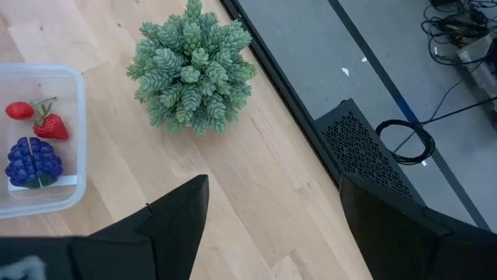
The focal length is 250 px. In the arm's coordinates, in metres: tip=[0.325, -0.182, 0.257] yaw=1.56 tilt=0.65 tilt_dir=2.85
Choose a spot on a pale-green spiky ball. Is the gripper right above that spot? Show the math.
Pale-green spiky ball: pixel (192, 72)
Spot straight below the gripper: (218, 201)
Offset right in the image ≈ -0.044 m
Offset up in the image ≈ 0.122 m
Image right, in the arm's axes = (cos(yaw), sin(yaw)) = (cos(1.56), sin(1.56)) = (0.011, 1.000)
Image up, in the arm's axes = (-sin(yaw), cos(yaw)) = (-1.000, 0.011)
Move = offset right × image right + offset up × image up = -0.044 × (0.011, 1.000) + 0.122 × (-1.000, 0.011) = (-0.122, -0.043) m
New position = tip + move = (0.325, -0.182) + (-0.122, -0.043) = (0.203, -0.225) m
Length of the move = √((-0.122)² + (-0.043)²) = 0.129 m
Lined up (within 0.02 m)? 0.129 ≥ 0.02, so no
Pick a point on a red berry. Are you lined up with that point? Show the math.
Red berry: pixel (52, 129)
Spot straight below the gripper: (218, 201)
Offset right in the image ≈ -0.214 m
Offset up in the image ≈ 0.083 m
Image right, in the arm's axes = (cos(yaw), sin(yaw)) = (cos(1.56), sin(1.56)) = (0.011, 1.000)
Image up, in the arm's axes = (-sin(yaw), cos(yaw)) = (-1.000, 0.011)
Move = offset right × image right + offset up × image up = -0.214 × (0.011, 1.000) + 0.083 × (-1.000, 0.011) = (-0.085, -0.213) m
New position = tip + move = (0.325, -0.182) + (-0.085, -0.213) = (0.240, -0.395) m
Length of the move = √((-0.085)² + (-0.213)²) = 0.229 m
Lined up (within 0.02 m)? 0.229 ≥ 0.02, so no
